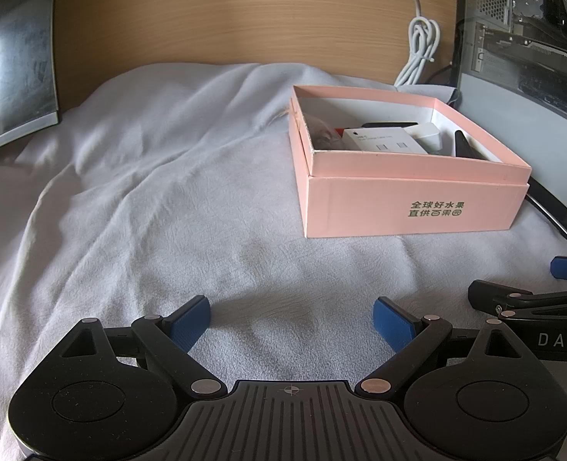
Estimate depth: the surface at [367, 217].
I'd estimate 19.6 centimetres.
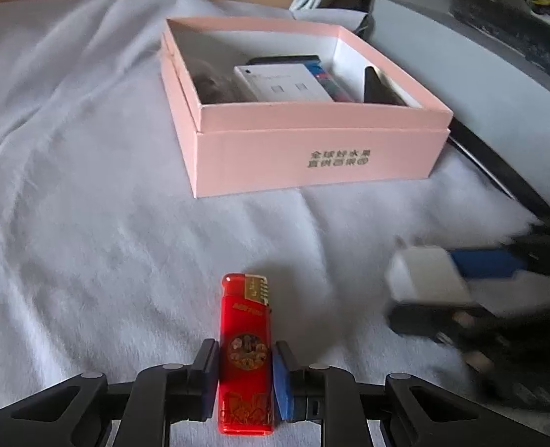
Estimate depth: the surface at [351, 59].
I'd estimate 37.3 centimetres.
